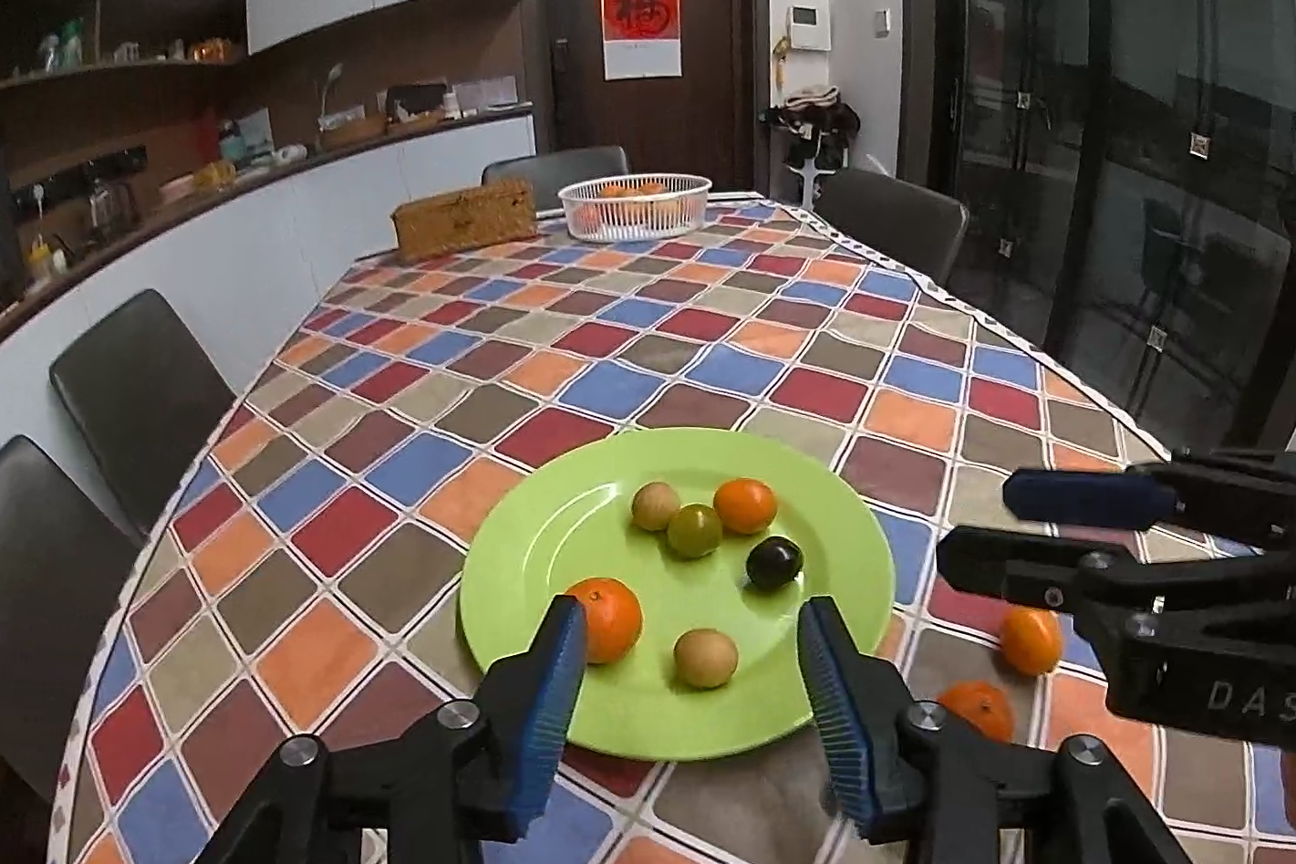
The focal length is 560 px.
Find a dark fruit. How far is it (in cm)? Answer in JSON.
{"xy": [777, 562], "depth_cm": 27.1}
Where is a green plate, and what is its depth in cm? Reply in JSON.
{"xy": [559, 529], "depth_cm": 31.1}
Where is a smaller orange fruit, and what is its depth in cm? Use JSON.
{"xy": [1030, 636], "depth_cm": 22.4}
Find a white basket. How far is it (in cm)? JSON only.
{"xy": [676, 212], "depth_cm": 86.2}
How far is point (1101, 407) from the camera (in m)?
0.42
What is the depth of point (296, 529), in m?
0.33
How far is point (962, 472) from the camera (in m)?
0.36
